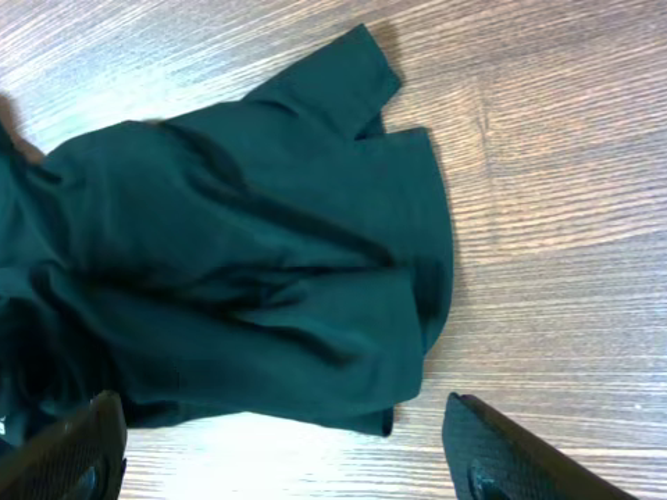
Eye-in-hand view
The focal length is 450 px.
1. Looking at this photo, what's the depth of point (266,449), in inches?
I'd say 13.6 in.
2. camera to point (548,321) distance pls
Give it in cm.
26.5 cm or so.
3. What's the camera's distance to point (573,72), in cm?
Depth: 23.7 cm.
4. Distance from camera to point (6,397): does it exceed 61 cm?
No
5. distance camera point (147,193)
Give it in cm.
Approximately 30.7 cm.
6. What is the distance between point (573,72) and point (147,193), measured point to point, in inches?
Best guess: 10.5 in.
